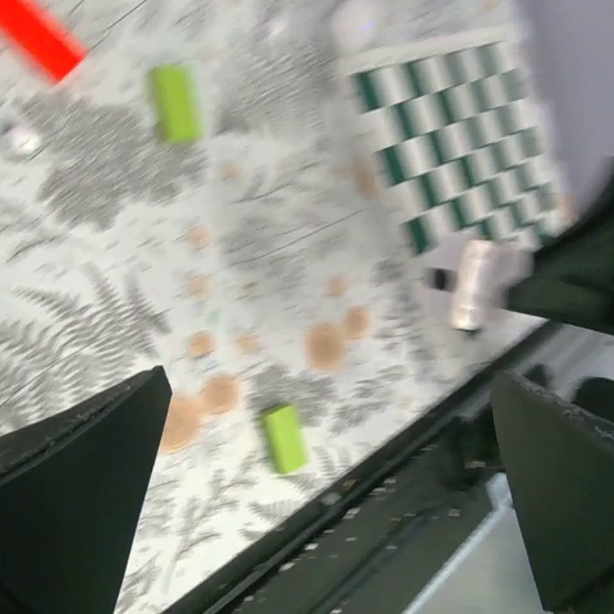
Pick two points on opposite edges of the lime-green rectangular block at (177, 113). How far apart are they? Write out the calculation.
True span: about 5.3 cm
Edges: (167, 65), (183, 142)
Span in pixels = sqrt((183 - 167)^2 + (142 - 65)^2) = 79 px
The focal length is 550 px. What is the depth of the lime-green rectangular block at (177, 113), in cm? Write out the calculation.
Distance from the camera = focal length * true span / span in pixels = 550 * 5.3 / 79 = 36.9 cm
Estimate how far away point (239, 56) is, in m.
0.43
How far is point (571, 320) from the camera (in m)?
0.30
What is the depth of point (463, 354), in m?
0.60
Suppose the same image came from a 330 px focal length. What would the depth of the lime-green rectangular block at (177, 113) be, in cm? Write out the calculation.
Distance from the camera = focal length * true span / span in pixels = 330 * 5.3 / 79 = 22.1 cm
